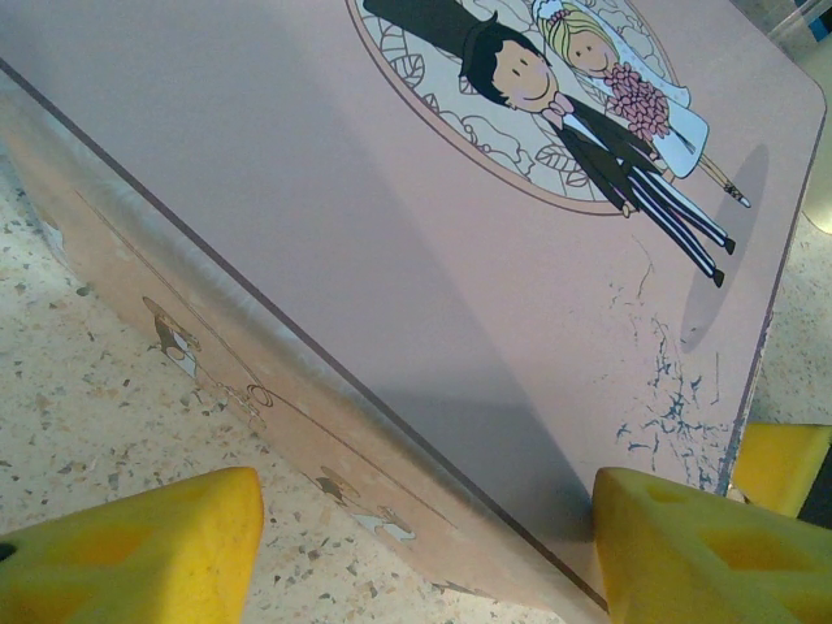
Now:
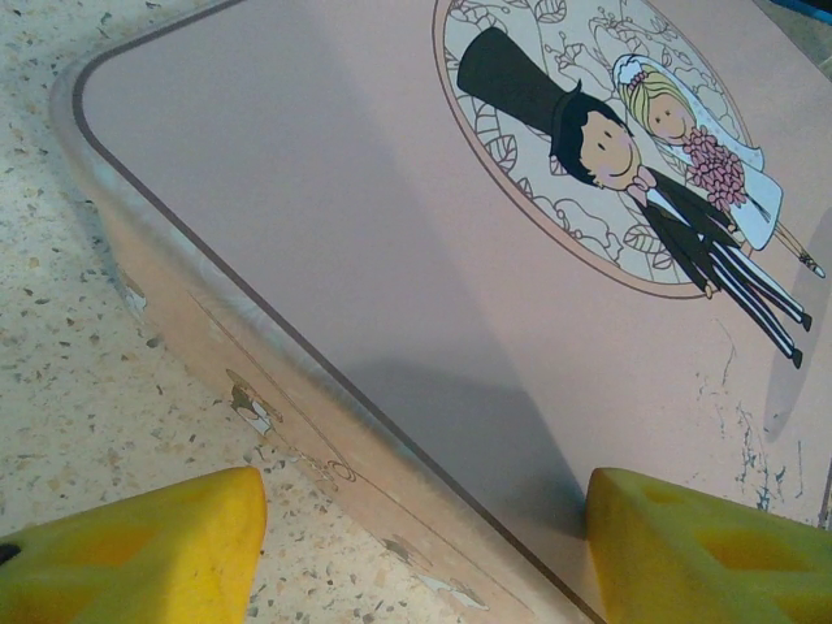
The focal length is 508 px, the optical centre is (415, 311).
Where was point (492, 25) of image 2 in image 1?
out of view
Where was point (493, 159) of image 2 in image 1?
[398, 75]
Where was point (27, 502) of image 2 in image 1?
out of view
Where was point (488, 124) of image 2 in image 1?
[394, 43]
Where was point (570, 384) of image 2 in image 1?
[476, 277]
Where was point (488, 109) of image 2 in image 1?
[395, 30]
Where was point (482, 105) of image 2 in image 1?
[389, 26]
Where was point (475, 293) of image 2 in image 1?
[375, 191]
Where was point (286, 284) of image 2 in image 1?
[174, 175]
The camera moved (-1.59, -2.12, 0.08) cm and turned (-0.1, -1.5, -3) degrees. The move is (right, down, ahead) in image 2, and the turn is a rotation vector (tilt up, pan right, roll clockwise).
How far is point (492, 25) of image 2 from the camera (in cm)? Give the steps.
Match in image 1: out of view, so can't triangulate
Depth ≈ 13.3 cm
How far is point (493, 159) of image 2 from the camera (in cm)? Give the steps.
Match in image 1: (398, 75)
Lens distortion: small
Without the rotation = (398, 75) rotated by (0.1, 1.5, 3) degrees = (424, 74)
Shift in y = 74 - 159 = -85 px
Pixels from centre = 74 - 311 = -237 px
Depth = (focal length · move down - pixels from centre · move ahead) / shift = (508 · (-2.12) - (-237) · 0.08) / (-85) = (-1076.96 - (-18.96)) / (-85) = -1058 / (-85) = 12.4 cm
